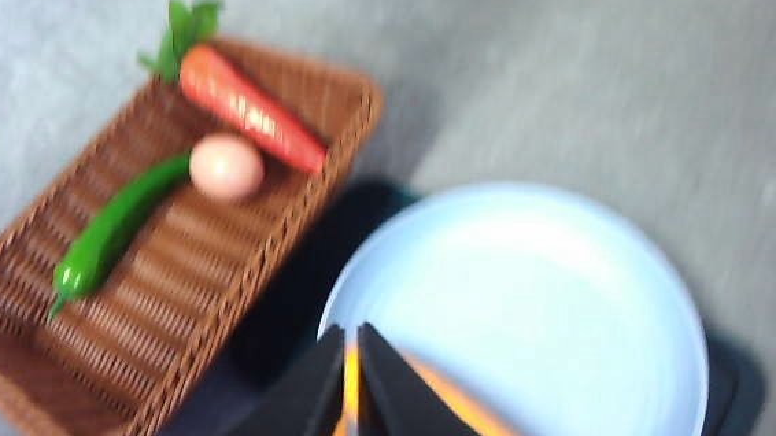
Operator: Determine the physical width of the egg seen at (225, 166). Roughly is fine.
Robot: 5 cm
Operator: distance from the egg seen at (225, 166) to the plate seen at (518, 287)? Roughly is fine.
Robot: 21 cm
Operator: Does the plate seen at (518, 287) or the egg seen at (225, 166) sit farther from the camera?
Robot: the egg
